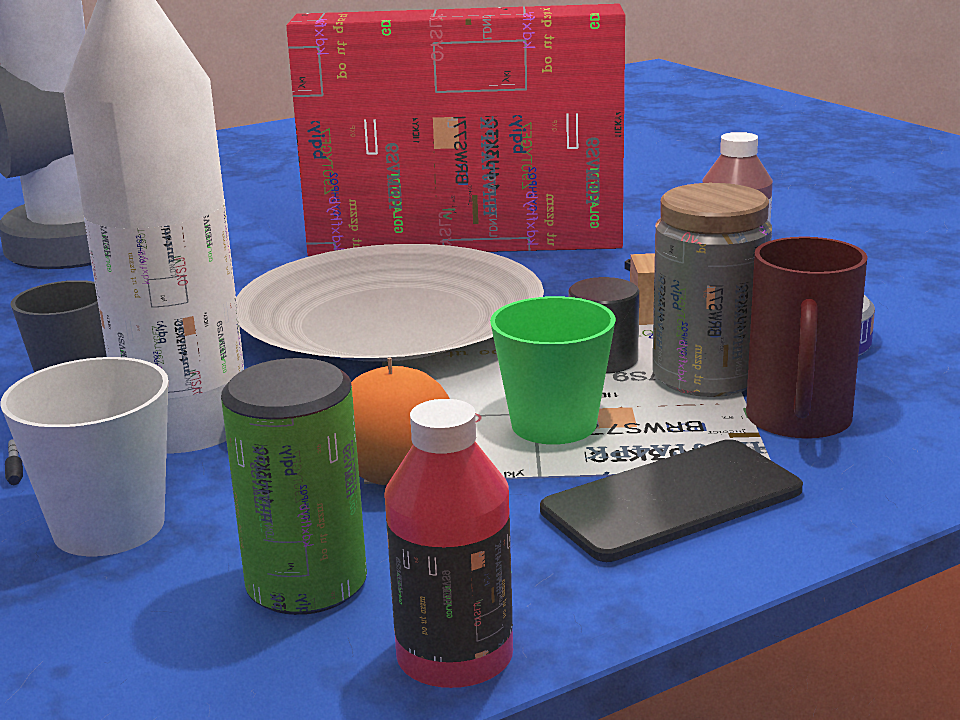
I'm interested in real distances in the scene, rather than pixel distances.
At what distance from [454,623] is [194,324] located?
0.311 metres

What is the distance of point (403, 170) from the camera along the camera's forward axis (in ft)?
3.841

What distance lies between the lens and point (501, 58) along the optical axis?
1.129 meters

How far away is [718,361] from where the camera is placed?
0.891 meters

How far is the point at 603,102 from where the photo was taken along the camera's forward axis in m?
1.142

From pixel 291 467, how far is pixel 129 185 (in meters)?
0.240

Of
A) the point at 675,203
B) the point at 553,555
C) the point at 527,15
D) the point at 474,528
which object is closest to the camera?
the point at 474,528

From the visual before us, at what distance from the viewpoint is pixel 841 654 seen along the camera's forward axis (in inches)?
69.84

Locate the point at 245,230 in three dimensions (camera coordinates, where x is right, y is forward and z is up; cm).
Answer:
(-22.9, 128.3, 12.6)

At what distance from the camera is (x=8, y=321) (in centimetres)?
108.5

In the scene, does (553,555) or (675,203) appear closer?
(553,555)

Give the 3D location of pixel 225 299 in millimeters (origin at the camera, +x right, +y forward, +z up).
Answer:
(-164, 849, 39)

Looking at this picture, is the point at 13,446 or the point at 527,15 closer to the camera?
the point at 13,446

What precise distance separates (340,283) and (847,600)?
21.37 inches

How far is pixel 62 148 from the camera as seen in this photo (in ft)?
3.846

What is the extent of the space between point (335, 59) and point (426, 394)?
45.6 cm

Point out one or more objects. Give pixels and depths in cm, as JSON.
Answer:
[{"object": "box", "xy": [461, 127], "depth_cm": 115.4}, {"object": "plate", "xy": [383, 301], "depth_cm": 108.3}]

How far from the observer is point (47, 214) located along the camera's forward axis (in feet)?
3.946
